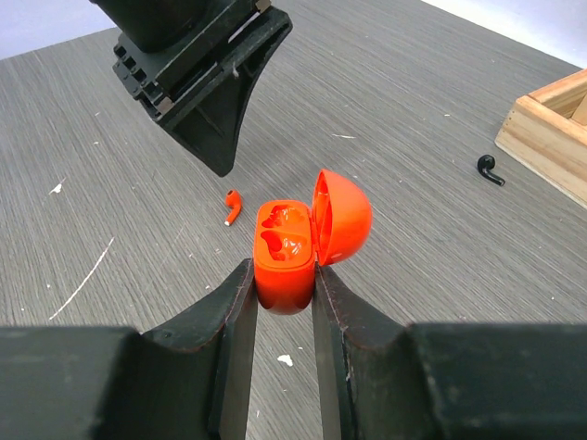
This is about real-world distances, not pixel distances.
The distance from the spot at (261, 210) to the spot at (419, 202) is 22.6 cm.
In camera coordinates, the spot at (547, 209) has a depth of 31.9 cm.
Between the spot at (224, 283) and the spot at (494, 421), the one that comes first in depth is the spot at (494, 421).
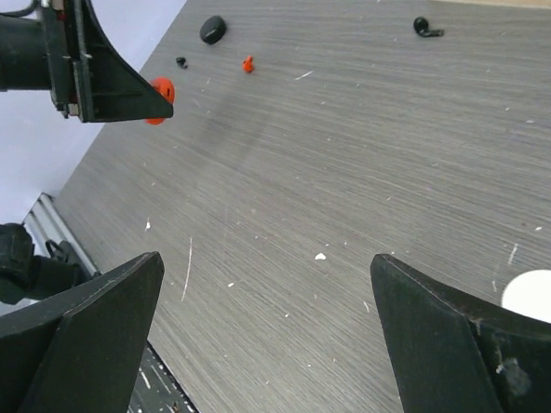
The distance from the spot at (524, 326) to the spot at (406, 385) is 5.0 cm.
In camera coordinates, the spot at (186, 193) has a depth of 49.2 cm.
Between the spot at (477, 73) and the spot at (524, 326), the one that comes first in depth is the spot at (524, 326).
